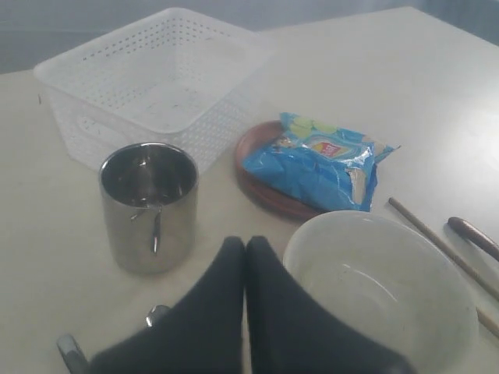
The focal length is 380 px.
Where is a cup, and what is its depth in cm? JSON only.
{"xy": [148, 179], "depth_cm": 30.5}
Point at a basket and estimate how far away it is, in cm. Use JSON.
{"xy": [174, 78], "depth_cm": 51.1}
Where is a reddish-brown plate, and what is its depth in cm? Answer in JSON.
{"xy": [262, 134], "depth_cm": 41.2}
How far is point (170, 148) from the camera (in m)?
0.29
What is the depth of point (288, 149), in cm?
33.8
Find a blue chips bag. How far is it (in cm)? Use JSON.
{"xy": [321, 164], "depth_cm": 33.0}
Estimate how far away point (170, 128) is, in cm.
44.1
